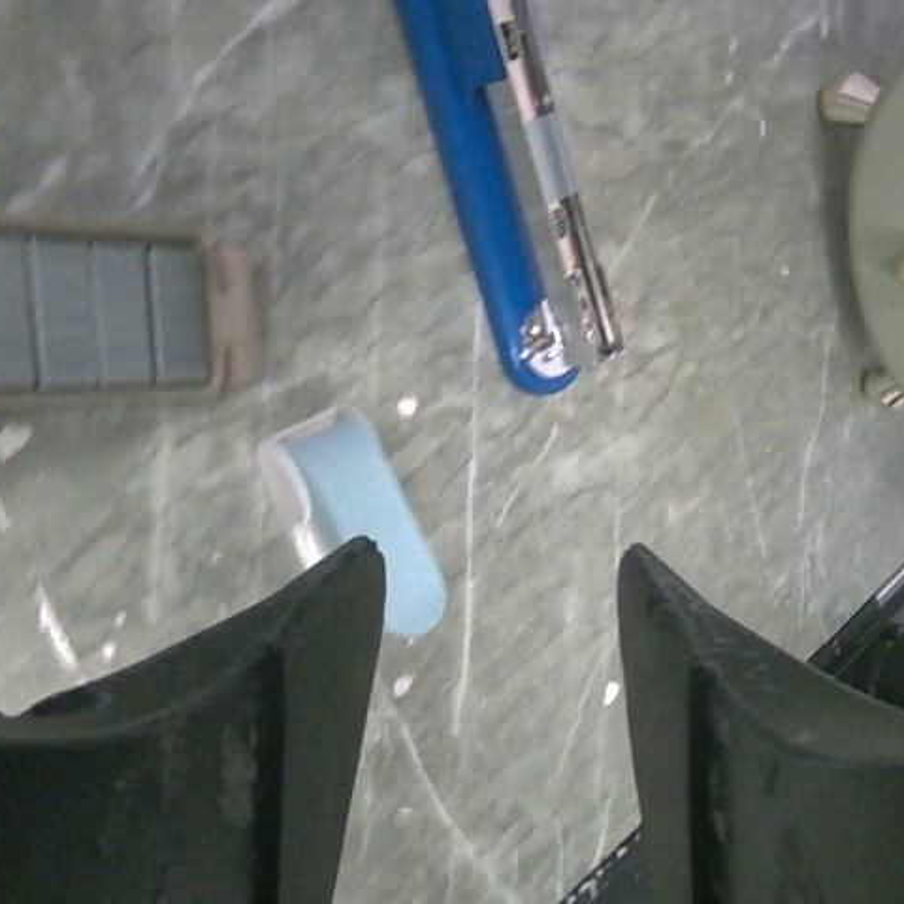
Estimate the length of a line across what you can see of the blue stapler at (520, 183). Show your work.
Actual span ~ 3.9 cm
Endpoints: (455, 202), (569, 169)
Span in the image = sqrt((569 - 455)**2 + (202 - 169)**2) = 119 px
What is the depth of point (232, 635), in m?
0.096
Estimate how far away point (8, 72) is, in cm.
18.7
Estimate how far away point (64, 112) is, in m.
0.196
